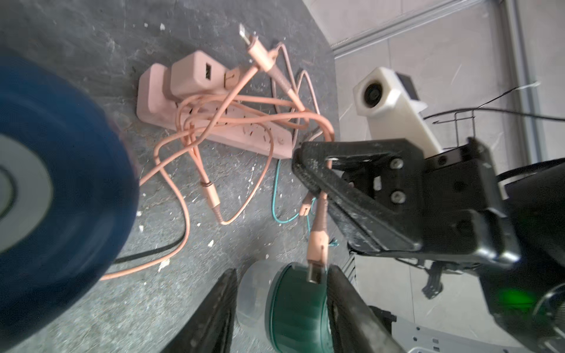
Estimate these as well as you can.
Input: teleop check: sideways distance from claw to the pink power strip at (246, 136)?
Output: I'd say 0.045 m left.
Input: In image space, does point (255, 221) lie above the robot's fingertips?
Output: Yes.
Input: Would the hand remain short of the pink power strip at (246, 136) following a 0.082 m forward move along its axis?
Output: Yes
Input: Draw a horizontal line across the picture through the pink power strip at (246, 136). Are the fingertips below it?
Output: Yes.
